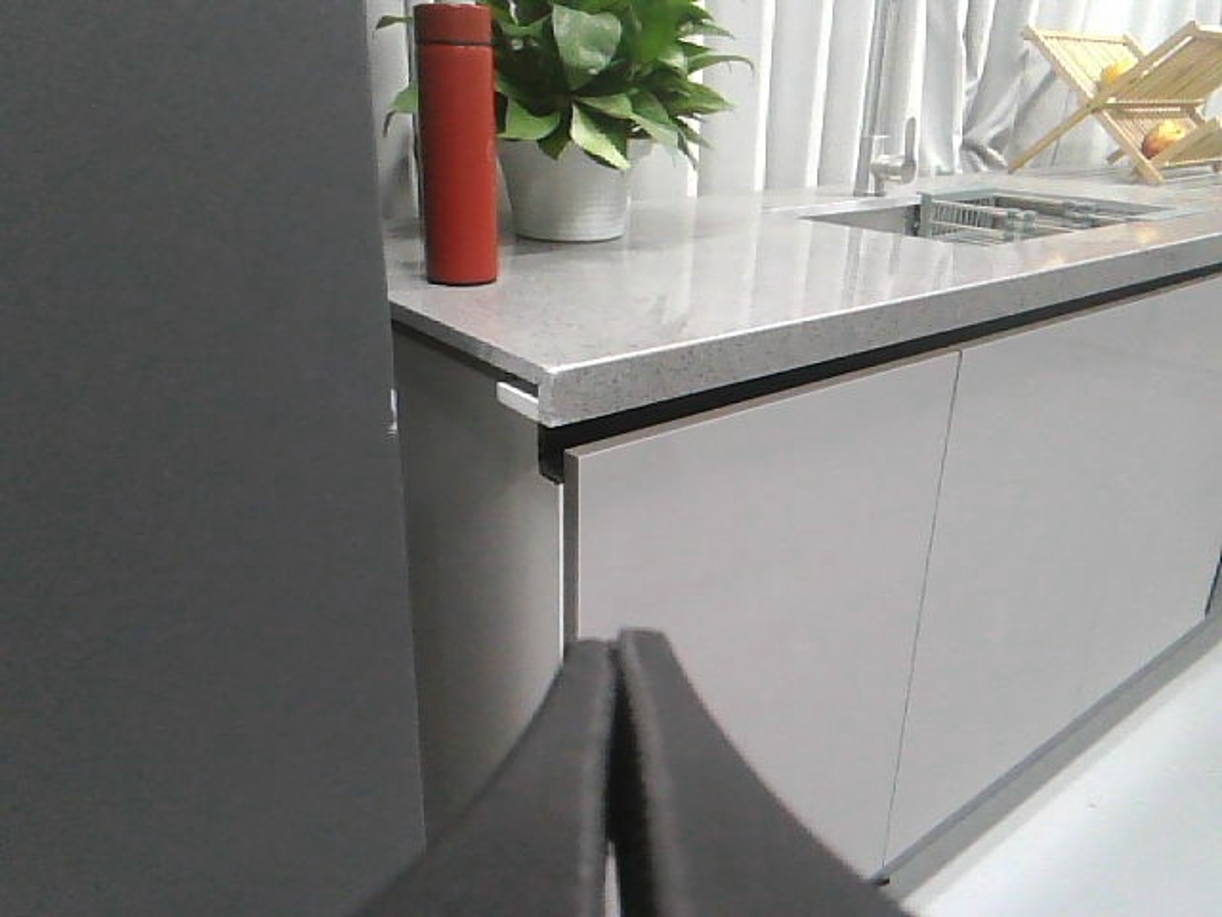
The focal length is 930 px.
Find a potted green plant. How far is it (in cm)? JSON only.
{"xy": [583, 96], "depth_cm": 97.1}
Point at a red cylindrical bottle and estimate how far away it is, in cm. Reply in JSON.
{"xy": [457, 138], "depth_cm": 79.9}
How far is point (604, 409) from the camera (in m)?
0.659
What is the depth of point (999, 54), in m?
1.901
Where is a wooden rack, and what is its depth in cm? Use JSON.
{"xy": [1137, 86], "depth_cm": 190.6}
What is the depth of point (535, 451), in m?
0.667
